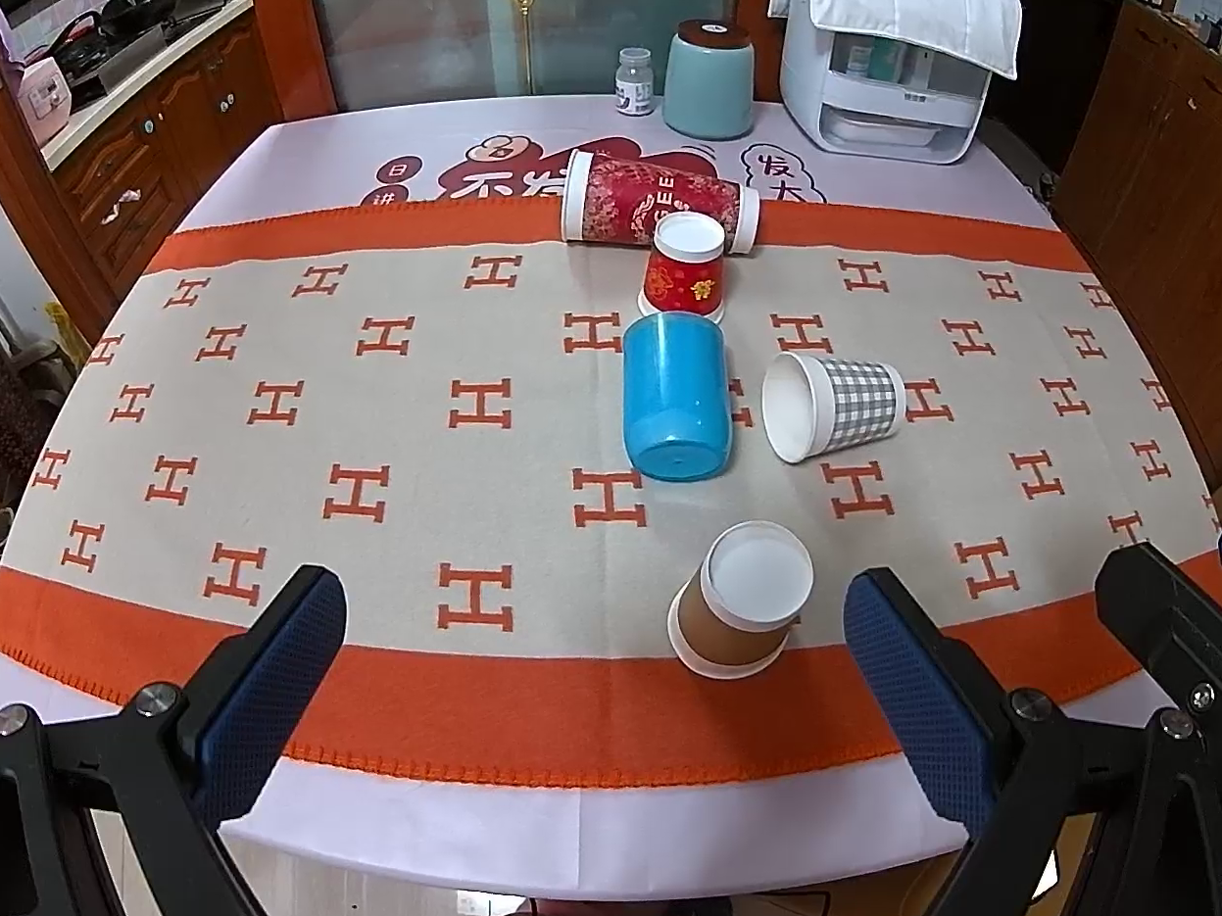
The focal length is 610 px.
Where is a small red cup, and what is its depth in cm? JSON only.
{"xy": [687, 274], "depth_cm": 47.7}
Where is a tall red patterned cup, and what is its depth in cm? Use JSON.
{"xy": [660, 201], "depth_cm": 53.2}
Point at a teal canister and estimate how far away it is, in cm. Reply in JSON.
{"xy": [709, 78], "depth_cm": 67.3}
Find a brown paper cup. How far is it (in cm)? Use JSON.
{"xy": [739, 602], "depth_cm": 28.7}
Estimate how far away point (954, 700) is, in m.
0.073
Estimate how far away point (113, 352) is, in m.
0.531
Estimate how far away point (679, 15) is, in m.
0.789
